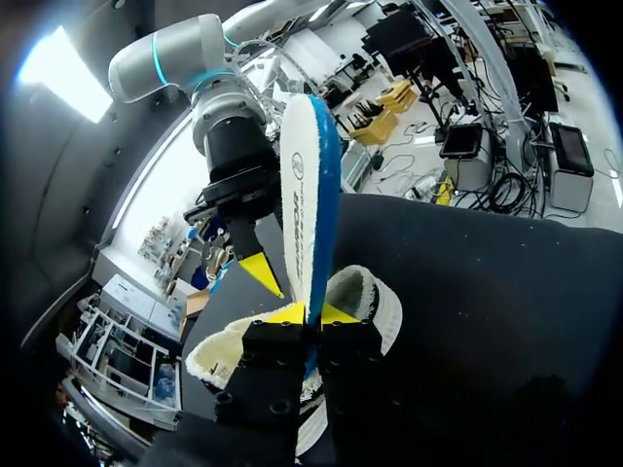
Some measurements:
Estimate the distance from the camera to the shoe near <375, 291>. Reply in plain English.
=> Close to 0.13m.
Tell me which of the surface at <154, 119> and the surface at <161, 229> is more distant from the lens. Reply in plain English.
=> My answer is the surface at <161, 229>.
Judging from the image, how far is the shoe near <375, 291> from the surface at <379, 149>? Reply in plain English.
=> I get 2.02m.
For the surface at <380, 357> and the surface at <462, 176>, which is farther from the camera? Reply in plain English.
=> The surface at <462, 176>.
